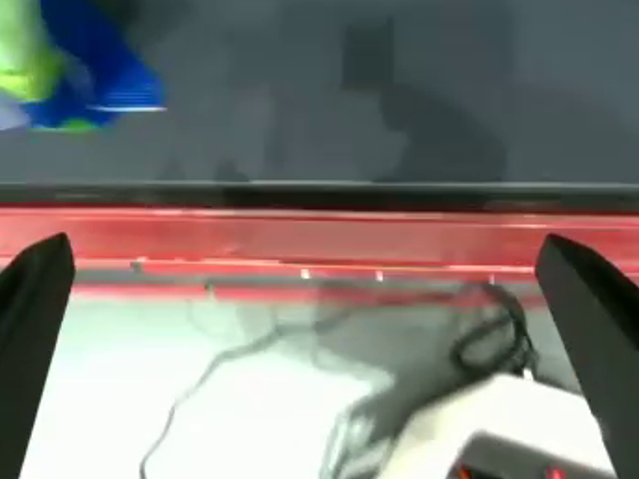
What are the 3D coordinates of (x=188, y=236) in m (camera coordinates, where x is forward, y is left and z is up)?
(0.249, 0.053, 0.001)

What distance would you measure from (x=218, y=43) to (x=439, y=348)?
908 millimetres

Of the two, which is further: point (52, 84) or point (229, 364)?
point (229, 364)

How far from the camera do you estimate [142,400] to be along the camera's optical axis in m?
1.070

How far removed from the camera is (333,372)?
1075 mm

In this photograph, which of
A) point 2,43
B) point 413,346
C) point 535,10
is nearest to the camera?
point 2,43

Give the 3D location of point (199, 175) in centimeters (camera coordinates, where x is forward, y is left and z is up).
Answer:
(24.0, 4.6, 2.5)

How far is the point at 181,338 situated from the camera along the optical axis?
1071 mm

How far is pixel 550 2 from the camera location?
0.791 ft

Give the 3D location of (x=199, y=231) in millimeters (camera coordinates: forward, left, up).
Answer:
(246, 48, 3)

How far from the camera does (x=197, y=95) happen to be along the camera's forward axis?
0.799 ft

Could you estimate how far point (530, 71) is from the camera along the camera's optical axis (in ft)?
0.782

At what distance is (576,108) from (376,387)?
2.930 feet

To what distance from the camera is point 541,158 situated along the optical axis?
0.234 metres

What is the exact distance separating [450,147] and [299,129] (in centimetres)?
5.6

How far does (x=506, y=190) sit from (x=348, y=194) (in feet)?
0.188

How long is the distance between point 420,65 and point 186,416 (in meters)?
0.952

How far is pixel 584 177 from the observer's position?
0.763 ft

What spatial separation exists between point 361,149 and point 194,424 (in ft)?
3.079

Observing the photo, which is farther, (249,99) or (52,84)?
(249,99)

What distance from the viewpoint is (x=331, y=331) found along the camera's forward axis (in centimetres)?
107.7

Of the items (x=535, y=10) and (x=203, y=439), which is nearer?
(x=535, y=10)

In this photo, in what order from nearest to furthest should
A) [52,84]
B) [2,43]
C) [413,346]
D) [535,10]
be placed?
[2,43]
[52,84]
[535,10]
[413,346]
